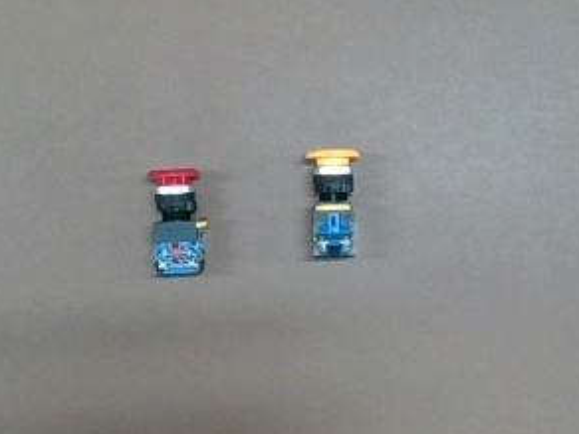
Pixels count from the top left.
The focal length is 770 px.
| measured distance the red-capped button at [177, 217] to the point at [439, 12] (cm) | 24.2 |
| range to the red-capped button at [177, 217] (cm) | 56.4 |
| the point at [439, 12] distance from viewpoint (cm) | 57.5 |
